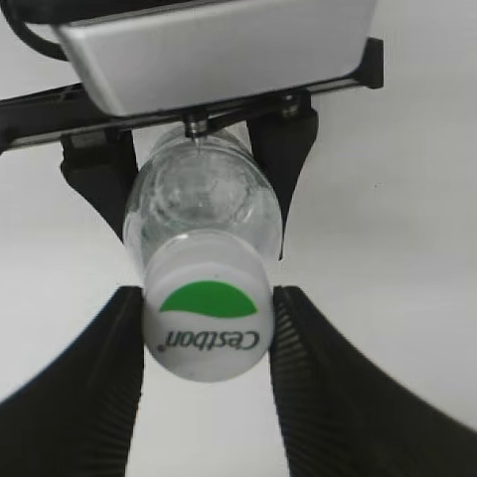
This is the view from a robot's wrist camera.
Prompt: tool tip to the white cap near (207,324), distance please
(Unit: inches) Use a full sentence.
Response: Right now, the white cap near (207,324) is 0.4 in from the gripper tips.

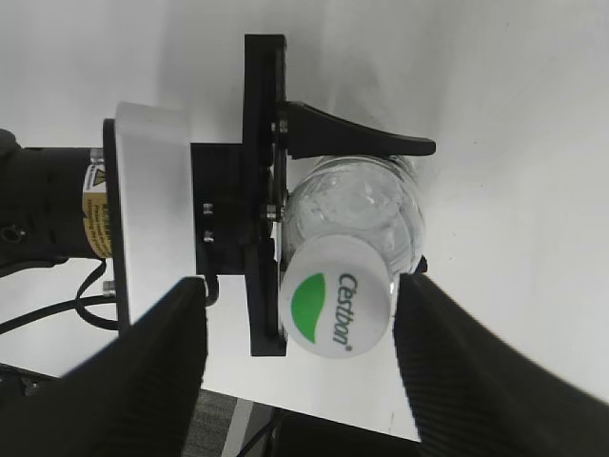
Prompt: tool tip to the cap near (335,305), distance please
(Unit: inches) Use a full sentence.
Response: Right now, the cap near (335,305) is 0.5 in from the gripper tips.

